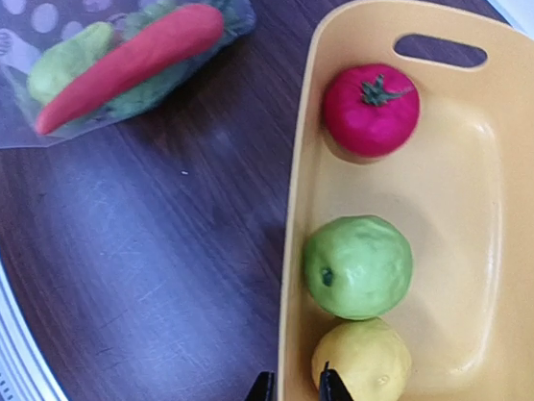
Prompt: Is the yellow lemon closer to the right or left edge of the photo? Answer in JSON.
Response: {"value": "right"}

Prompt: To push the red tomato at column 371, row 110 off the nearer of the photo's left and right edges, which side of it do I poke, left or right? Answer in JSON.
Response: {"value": "left"}

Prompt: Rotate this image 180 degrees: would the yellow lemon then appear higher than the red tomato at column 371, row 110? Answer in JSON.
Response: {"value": "yes"}

